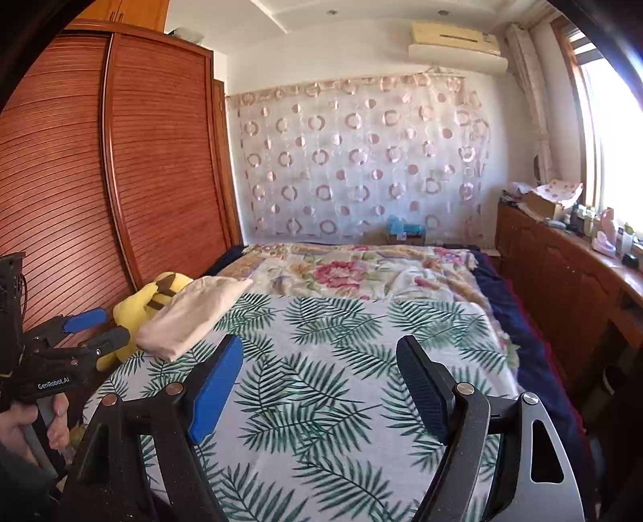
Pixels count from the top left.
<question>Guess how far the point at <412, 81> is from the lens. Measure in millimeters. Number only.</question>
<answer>1423</answer>
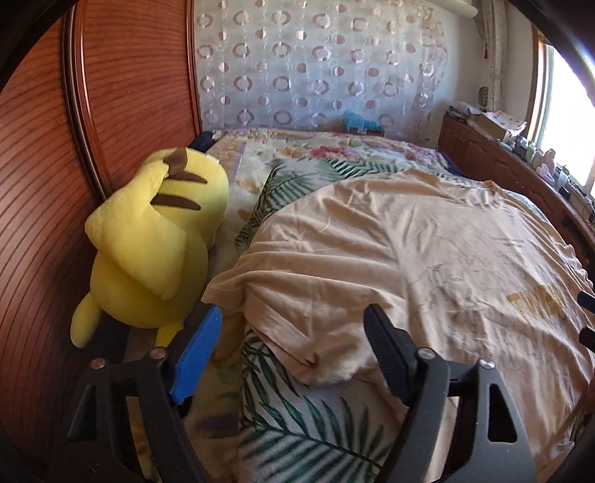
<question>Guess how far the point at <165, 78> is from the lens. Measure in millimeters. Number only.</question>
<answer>564</answer>
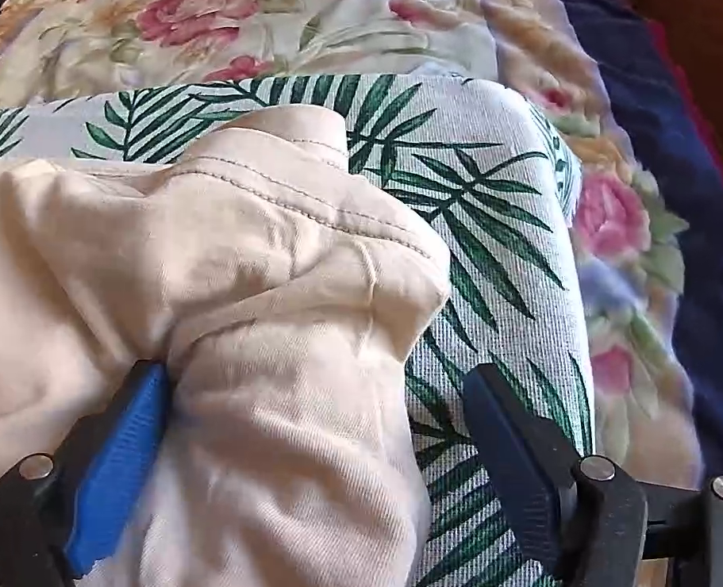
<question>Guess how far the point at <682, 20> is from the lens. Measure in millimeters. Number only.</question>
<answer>1077</answer>
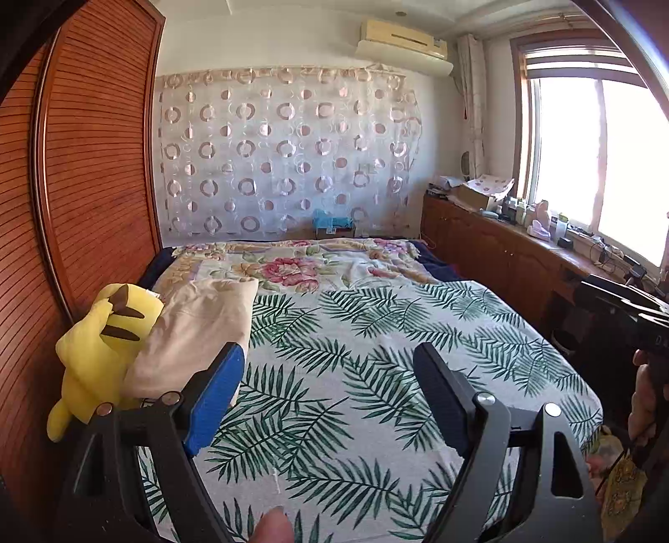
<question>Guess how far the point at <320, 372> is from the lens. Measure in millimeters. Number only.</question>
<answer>303</answer>
